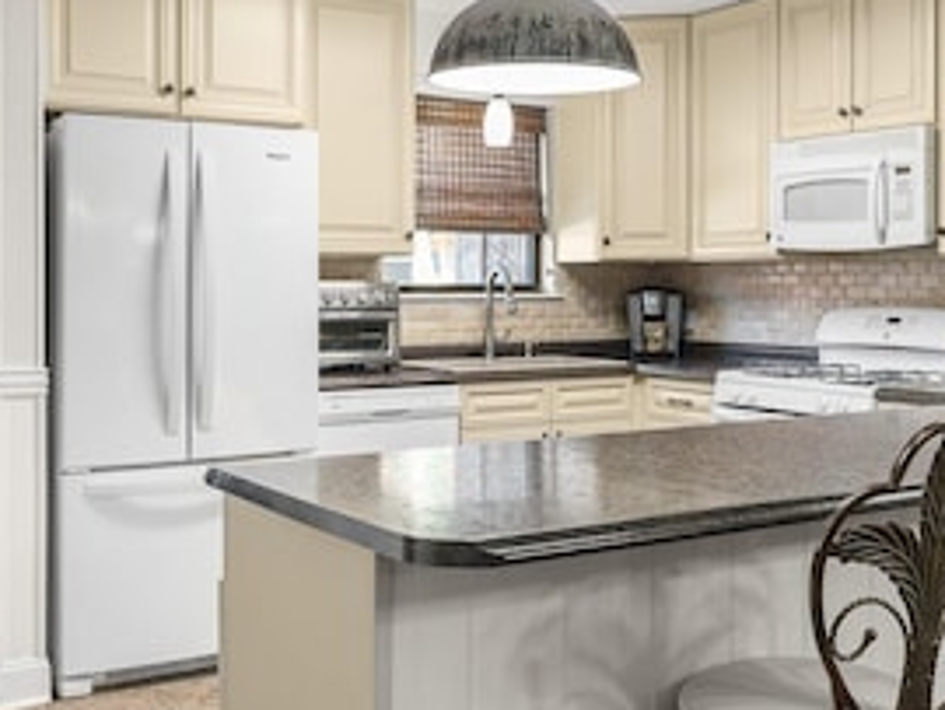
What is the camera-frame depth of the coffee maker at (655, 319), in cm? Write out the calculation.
Opposite edges: (655, 286), (655, 360)
Physical span parallel to the image plane ≈ 34.5 cm
Span in the image = 360 - 286 = 74 px
Focal length ≈ 1270 px
Distance from the camera = focal length * physical span / span in the image = 1270 * 34.5 / 74 = 592.1 cm
